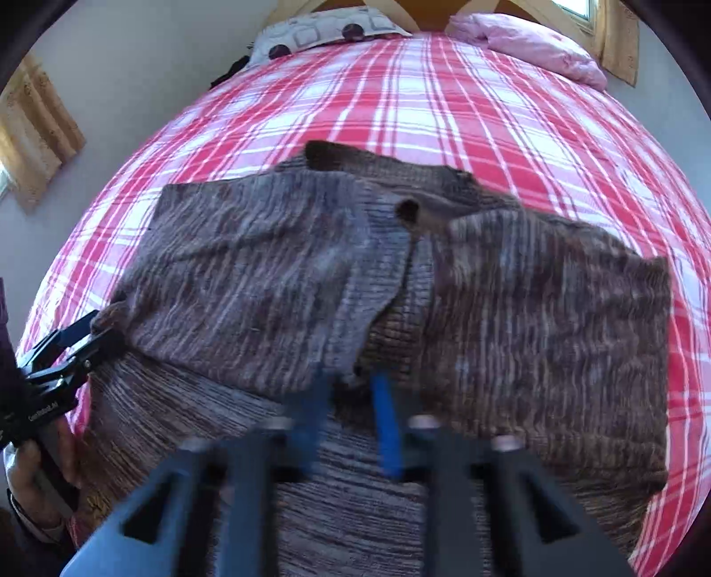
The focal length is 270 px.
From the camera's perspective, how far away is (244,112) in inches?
13.62

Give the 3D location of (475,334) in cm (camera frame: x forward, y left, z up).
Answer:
(12.1, -6.2, -1.6)

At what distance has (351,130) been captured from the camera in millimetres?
242

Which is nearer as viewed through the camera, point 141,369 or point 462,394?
point 462,394

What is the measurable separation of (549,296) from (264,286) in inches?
6.27

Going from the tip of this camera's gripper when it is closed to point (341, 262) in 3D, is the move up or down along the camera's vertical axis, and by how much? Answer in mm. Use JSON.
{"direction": "up", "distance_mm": 58}

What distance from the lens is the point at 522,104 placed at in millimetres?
265

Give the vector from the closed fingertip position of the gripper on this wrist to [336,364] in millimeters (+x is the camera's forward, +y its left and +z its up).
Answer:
(-12, 6, 9)

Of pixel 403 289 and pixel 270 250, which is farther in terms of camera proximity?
pixel 270 250

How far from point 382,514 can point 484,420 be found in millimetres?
64

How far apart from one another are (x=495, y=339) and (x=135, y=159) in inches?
26.23

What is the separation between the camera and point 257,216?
0.577 feet

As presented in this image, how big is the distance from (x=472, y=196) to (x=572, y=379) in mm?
122

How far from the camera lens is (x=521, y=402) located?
103 millimetres

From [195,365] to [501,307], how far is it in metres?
0.170

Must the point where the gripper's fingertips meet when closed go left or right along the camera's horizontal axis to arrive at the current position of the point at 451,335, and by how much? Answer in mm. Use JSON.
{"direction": "right", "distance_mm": 49}

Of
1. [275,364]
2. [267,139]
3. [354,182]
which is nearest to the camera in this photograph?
[275,364]

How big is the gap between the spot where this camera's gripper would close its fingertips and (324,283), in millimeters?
51

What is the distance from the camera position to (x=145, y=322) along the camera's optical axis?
6.24 inches

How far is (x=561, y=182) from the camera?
17.5cm

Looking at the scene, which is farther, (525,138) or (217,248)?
(525,138)

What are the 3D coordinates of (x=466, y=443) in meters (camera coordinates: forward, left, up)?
(0.063, -0.033, -0.039)

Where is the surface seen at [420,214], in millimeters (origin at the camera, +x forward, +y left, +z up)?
(150, -44, 51)

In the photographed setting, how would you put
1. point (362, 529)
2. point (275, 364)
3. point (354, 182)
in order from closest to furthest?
point (362, 529), point (275, 364), point (354, 182)

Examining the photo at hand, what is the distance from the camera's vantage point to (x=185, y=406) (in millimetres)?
131

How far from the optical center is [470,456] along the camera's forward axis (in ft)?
0.189

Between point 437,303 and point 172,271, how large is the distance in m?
0.173
